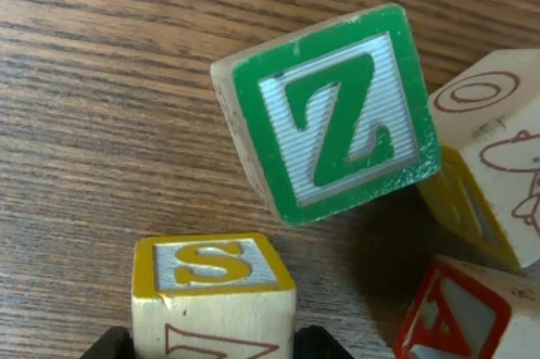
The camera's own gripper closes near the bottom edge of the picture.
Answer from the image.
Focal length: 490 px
Distance of the green cube @ 319,91 from the gripper fingertips? About 54mm
